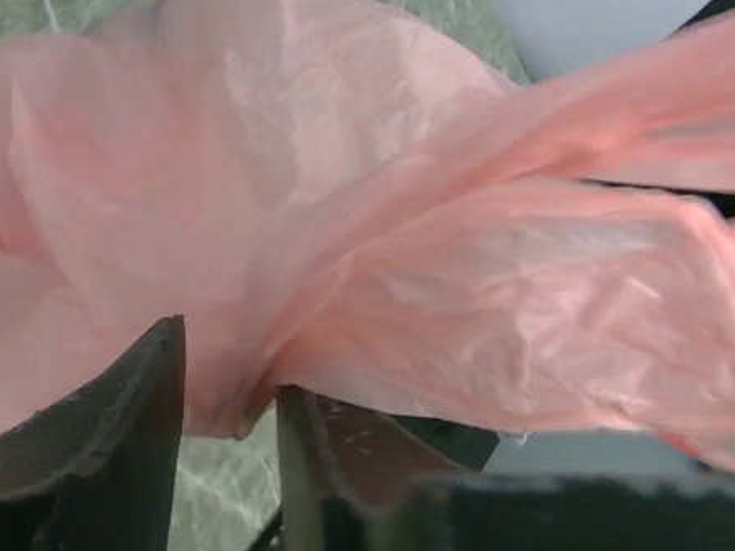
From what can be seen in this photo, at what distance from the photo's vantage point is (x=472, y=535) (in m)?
0.034

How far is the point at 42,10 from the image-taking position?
36.8cm

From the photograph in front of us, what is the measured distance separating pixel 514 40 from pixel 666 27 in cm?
14.0

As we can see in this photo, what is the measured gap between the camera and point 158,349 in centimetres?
11.7

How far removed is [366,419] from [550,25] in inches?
27.88

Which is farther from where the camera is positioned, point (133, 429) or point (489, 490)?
point (133, 429)

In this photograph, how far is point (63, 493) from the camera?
6.0 cm

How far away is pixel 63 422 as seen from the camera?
0.279 ft

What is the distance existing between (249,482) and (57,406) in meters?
0.367

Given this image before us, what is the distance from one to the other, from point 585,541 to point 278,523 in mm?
448

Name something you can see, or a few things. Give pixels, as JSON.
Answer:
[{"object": "pink film", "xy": [355, 230]}]

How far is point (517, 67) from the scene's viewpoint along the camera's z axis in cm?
71.2

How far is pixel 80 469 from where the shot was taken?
0.226 feet

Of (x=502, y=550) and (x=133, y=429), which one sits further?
(x=133, y=429)

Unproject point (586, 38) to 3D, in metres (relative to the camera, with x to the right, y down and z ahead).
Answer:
(0.208, -0.229, 0.719)

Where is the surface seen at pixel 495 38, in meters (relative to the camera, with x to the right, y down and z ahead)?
(0.118, -0.223, 0.689)

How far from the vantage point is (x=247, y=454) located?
0.441m
